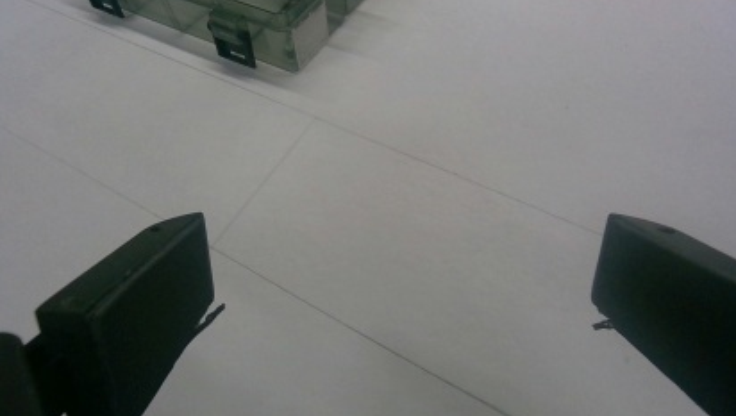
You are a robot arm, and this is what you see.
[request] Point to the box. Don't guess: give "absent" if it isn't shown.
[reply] (245,22)
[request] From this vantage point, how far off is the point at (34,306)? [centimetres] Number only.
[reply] 17.2
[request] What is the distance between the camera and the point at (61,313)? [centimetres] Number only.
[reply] 5.5
